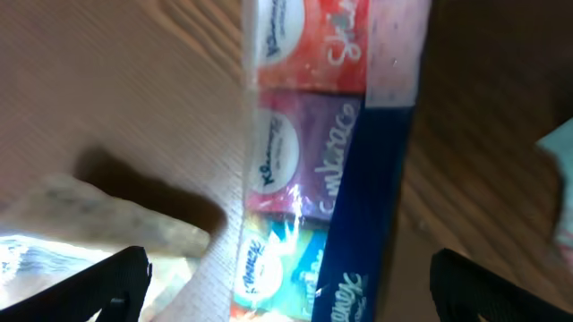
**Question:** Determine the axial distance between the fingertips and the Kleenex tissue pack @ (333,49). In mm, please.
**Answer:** About 51 mm

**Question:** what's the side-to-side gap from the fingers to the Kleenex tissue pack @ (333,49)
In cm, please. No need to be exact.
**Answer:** 2 cm to the right

